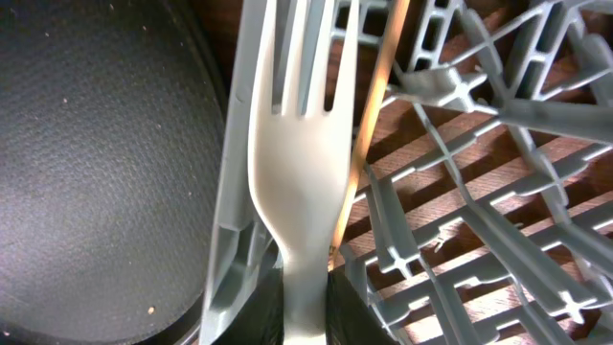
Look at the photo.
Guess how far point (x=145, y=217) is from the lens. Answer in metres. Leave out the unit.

0.216

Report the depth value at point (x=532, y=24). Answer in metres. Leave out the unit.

0.141

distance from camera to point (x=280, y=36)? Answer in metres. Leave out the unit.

0.079

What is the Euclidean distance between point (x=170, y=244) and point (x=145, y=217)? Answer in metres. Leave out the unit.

0.026

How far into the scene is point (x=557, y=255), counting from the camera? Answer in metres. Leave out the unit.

0.183

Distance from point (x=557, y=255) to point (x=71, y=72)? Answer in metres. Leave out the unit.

0.318

